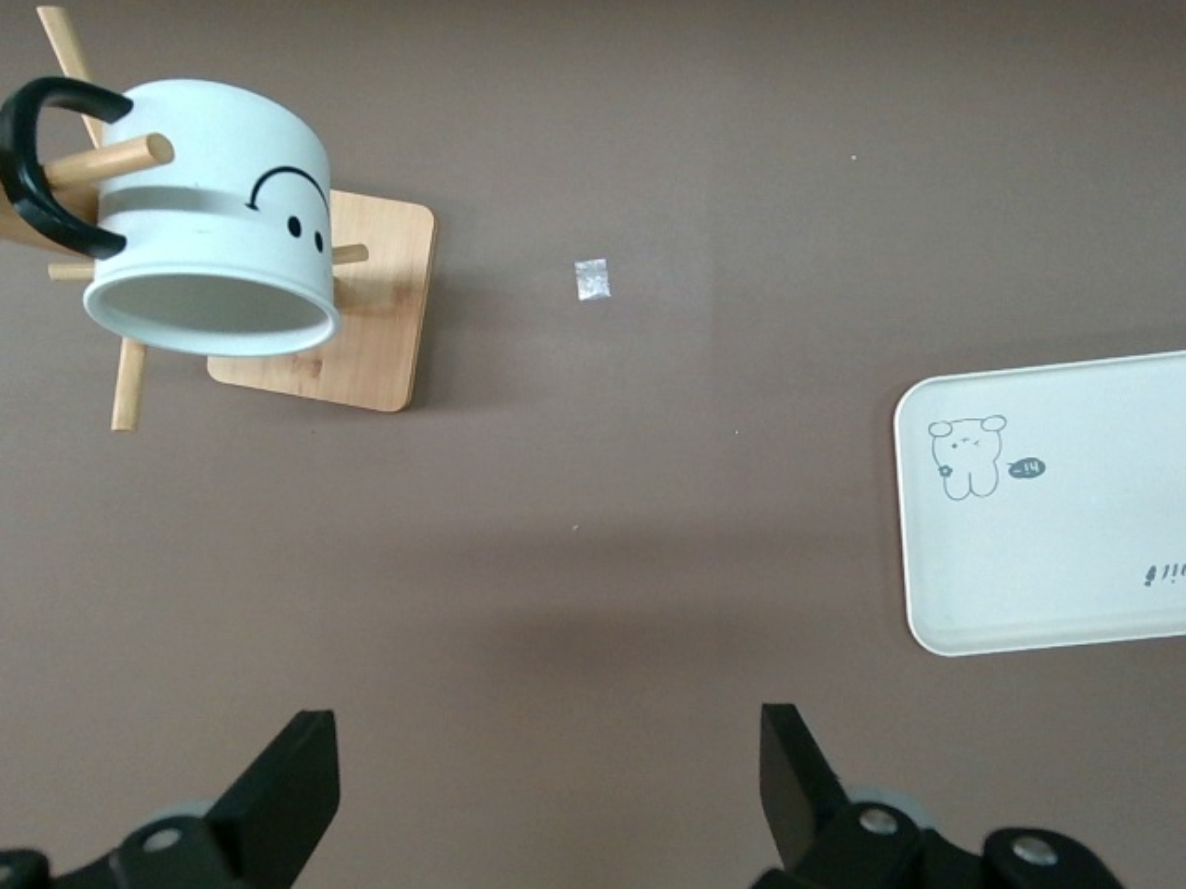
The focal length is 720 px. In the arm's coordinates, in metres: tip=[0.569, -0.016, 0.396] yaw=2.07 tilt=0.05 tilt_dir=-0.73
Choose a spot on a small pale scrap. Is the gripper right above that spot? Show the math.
Small pale scrap: at (592, 280)
Spot straight below the gripper: (610, 479)
Gap right in the picture ≈ -0.011 m
Gap up in the picture ≈ 0.153 m
Picture right, in the arm's axes = (cos(yaw), sin(yaw)) = (cos(2.07), sin(2.07)) = (-0.479, 0.878)
Picture up, in the arm's axes = (-sin(yaw), cos(yaw)) = (-0.878, -0.479)
Move = gap right × picture right + gap up × picture up = -0.011 × (-0.479, 0.878) + 0.153 × (-0.878, -0.479) = (-0.129, -0.083) m
Goal = tip + move = (0.569, -0.016) + (-0.129, -0.083) = (0.440, -0.099) m
Length of the move = √((-0.129)² + (-0.083)²) = 0.153 m
Lined up (within 0.02 m)? 0.153 ≥ 0.02, so no
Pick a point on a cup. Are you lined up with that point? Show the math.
Cup: at (214, 223)
Spot straight below the gripper: (610, 479)
Gap right in the picture ≈ -0.137 m
Gap up in the picture ≈ 0.140 m
Picture right, in the arm's axes = (cos(yaw), sin(yaw)) = (cos(2.07), sin(2.07)) = (-0.479, 0.878)
Picture up, in the arm's axes = (-sin(yaw), cos(yaw)) = (-0.878, -0.479)
Move = gap right × picture right + gap up × picture up = -0.137 × (-0.479, 0.878) + 0.140 × (-0.878, -0.479) = (-0.057, -0.187) m
Goal = tip + move = (0.569, -0.016) + (-0.057, -0.187) = (0.512, -0.203) m
Length of the move = √((-0.057)² + (-0.187)²) = 0.195 m
Lined up (within 0.02 m)? 0.195 ≥ 0.02, so no
